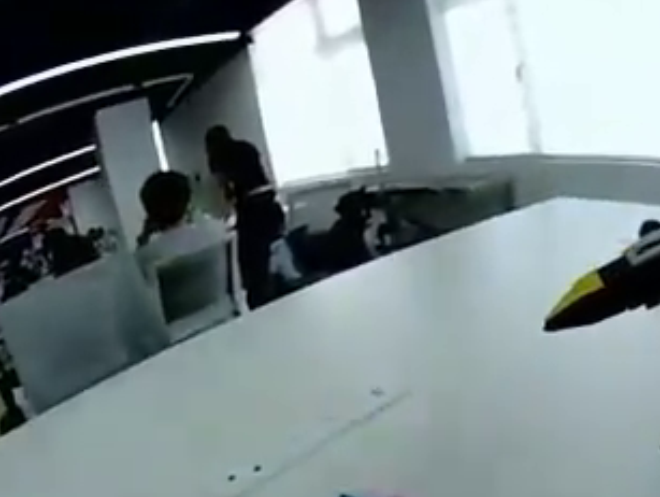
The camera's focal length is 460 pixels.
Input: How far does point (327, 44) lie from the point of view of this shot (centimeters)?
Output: In this image, the depth of point (327, 44) is roughly 356.4 centimeters.
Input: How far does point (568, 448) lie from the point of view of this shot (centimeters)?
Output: In this image, the depth of point (568, 448) is roughly 38.9 centimeters.
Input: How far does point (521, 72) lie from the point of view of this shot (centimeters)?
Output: In this image, the depth of point (521, 72) is roughly 237.5 centimeters.
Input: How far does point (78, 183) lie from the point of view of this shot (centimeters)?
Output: In this image, the depth of point (78, 183) is roughly 563.4 centimeters.
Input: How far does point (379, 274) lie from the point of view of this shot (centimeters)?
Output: In this image, the depth of point (379, 274) is roughly 117.5 centimeters.
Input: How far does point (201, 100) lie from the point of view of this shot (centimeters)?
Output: In this image, the depth of point (201, 100) is roughly 539.7 centimeters.
